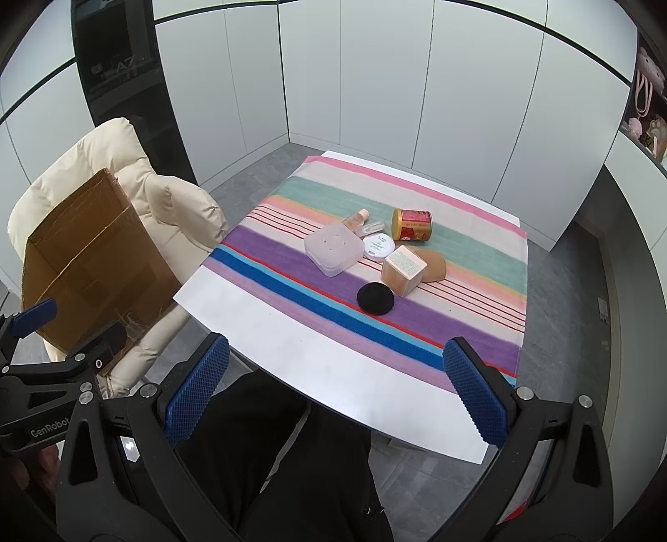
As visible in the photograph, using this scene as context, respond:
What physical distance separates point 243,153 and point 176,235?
105.2 cm

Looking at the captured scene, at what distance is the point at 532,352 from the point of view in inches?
28.80

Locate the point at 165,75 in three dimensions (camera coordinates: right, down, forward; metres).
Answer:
(-0.748, -0.832, 0.722)

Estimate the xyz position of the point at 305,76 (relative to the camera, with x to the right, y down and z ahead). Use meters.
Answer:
(-0.168, -1.092, 1.212)

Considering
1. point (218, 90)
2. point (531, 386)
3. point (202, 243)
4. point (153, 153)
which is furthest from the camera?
point (218, 90)

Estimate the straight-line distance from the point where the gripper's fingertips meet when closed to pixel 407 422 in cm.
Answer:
23.7

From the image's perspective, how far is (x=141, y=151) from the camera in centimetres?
52.5

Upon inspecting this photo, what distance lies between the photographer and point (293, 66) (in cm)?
119.3

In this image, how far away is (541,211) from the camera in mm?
945

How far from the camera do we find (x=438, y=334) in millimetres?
346

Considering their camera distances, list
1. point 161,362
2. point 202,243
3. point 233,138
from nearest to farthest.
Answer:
1. point 202,243
2. point 161,362
3. point 233,138

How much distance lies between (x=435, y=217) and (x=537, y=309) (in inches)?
31.95

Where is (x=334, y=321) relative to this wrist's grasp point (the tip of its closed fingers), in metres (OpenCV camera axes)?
(-0.001, 0.047, 0.234)

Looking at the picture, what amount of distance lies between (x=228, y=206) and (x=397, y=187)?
3.231 feet

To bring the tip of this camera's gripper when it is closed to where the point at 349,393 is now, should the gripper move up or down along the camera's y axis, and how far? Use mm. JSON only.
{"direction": "down", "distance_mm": 132}

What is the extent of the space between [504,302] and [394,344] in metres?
0.218

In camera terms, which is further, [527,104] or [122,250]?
[527,104]

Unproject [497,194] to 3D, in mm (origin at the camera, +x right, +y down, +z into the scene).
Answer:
(818, -340, 1067)

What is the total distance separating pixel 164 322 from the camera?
418mm

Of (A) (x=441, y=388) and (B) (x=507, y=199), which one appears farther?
(B) (x=507, y=199)

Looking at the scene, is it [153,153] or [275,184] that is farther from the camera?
[275,184]

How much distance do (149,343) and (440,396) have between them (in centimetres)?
51.5

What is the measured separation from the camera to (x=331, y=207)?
1.693ft

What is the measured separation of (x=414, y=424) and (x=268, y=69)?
1688 mm

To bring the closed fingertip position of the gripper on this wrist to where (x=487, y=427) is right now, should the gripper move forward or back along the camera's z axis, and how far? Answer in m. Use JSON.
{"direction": "back", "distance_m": 0.068}

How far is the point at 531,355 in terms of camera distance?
2.377 feet

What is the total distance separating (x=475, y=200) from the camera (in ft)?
1.777
